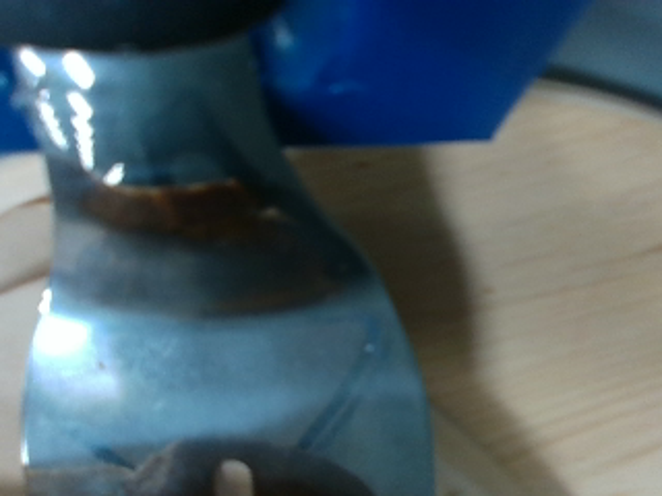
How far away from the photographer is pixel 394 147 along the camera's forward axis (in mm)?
81

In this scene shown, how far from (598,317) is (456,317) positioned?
0.019 metres

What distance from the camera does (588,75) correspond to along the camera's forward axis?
0.295ft

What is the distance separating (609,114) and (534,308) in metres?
0.027

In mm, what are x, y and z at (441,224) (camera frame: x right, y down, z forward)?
(13, -3, 84)

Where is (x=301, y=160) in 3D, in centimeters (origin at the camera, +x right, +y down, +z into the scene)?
(-0.5, -1.1, 8.2)

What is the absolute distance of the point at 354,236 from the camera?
85 mm

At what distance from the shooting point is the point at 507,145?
79mm

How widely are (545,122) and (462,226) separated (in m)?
0.016

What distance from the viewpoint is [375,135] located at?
0.256ft

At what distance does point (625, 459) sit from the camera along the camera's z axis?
0.308 feet

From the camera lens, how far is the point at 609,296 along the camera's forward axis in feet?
0.279

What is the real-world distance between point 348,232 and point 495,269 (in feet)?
0.067

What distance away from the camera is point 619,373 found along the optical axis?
0.089 meters

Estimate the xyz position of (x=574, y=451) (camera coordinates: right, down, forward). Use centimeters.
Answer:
(3.5, 3.1, 9.4)

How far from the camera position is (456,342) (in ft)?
0.295
